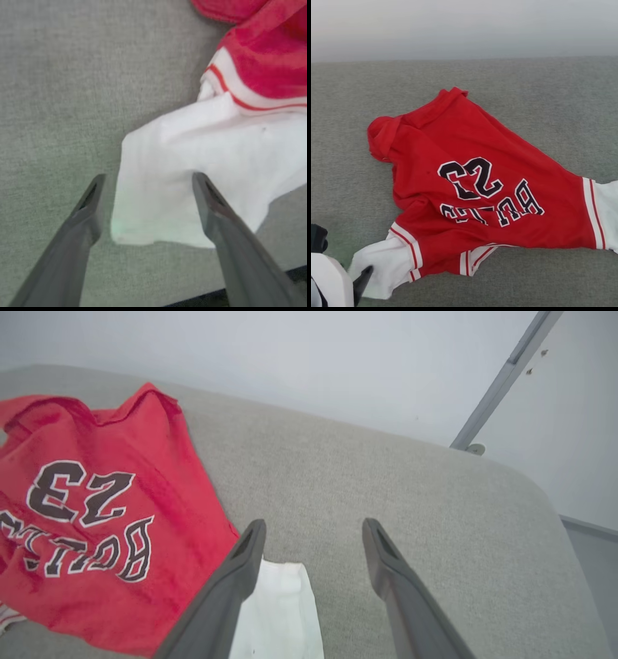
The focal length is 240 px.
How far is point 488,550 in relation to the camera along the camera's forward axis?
0.287 m

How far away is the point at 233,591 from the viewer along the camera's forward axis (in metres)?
0.078

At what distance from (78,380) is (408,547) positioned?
0.653m

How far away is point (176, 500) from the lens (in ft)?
0.839

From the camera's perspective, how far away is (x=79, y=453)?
259mm

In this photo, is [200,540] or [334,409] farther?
[334,409]

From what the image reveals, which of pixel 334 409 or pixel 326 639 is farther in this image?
pixel 334 409

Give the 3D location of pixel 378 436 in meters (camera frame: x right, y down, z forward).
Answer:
(0.116, -0.078, 0.395)

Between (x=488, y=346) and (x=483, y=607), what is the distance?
431 mm

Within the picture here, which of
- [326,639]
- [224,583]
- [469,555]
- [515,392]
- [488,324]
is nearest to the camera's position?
[224,583]

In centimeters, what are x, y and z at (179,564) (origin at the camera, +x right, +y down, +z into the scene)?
(-12.0, 7.4, 22.1)

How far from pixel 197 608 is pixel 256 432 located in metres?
0.317

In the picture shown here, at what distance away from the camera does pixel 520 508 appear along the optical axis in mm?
346

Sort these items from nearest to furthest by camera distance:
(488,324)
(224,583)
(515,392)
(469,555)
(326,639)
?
(224,583) < (326,639) < (469,555) < (488,324) < (515,392)

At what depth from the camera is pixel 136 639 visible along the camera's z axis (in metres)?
0.172

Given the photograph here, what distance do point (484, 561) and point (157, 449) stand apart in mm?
413

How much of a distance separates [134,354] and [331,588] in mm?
680

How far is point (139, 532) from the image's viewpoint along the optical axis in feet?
0.761

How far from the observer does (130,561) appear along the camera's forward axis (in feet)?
0.713

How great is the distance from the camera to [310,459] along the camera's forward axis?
337 millimetres

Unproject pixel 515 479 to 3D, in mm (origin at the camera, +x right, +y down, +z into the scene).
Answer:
(349, -9, 390)

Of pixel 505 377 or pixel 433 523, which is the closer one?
pixel 433 523

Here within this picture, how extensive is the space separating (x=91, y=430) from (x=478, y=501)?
1.763 feet
